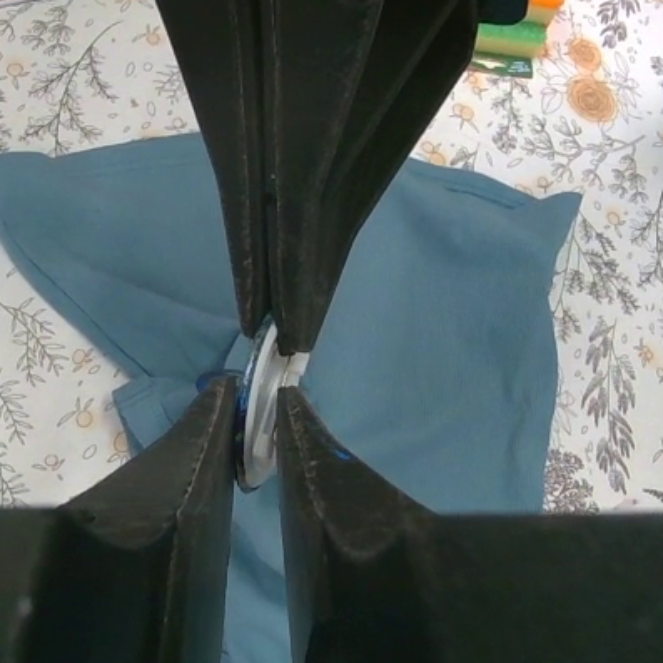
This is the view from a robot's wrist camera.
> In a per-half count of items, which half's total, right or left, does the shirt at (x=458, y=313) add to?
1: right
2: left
1
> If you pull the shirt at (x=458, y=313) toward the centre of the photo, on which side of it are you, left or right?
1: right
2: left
2
